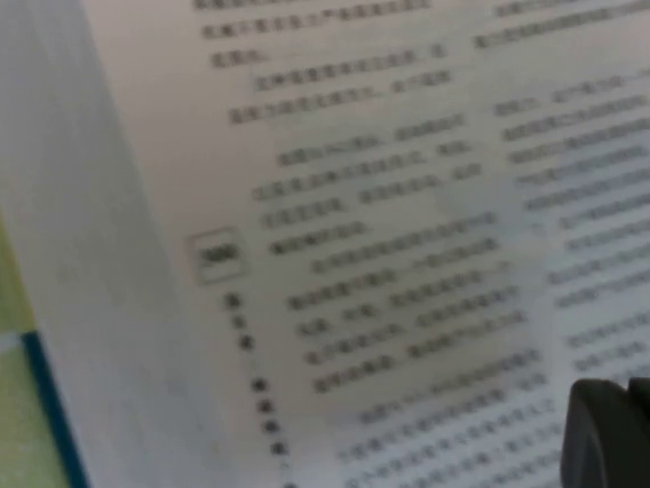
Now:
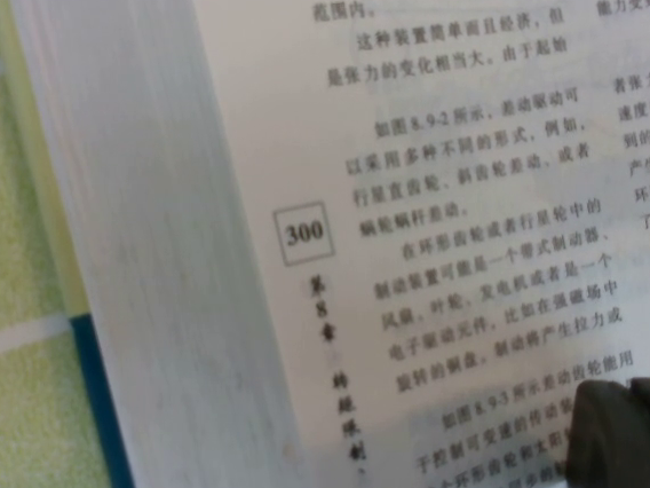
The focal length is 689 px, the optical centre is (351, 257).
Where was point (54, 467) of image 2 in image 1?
[15, 470]
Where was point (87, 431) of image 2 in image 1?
[43, 435]
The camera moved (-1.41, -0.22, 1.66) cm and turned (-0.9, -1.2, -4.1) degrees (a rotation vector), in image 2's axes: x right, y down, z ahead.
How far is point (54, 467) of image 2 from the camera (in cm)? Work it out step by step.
In image 1: (15, 470)
Lens distortion: small
With the camera's turn undone = (15, 470) rotated by (0.9, 1.2, 4.1) degrees = (20, 432)
Shift in y = 432 - 467 = -35 px
Pixels from centre = 432 - 257 = 175 px
Depth = (focal length × move down - pixels from centre × move ahead) / shift = (689 × (-0.22) - 175 × 1.66) / (-35) = (-151.58 - 290.5) / (-35) = -442.08 / (-35) = 12.6 cm
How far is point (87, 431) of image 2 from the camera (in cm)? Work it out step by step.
In image 1: (43, 435)
Lens distortion: small
With the camera's turn undone = (43, 435) rotated by (0.9, 1.2, 4.1) degrees = (50, 400)
Shift in x = 50 - 87 = -37 px
Pixels from centre = 50 - 351 = -301 px
Depth = (focal length × move right - pixels from centre × move ahead) / shift = (689 × (-1.41) - (-301) × 1.66) / (-37) = (-971.49 - (-499.66)) / (-37) = -471.83 / (-37) = 12.8 cm
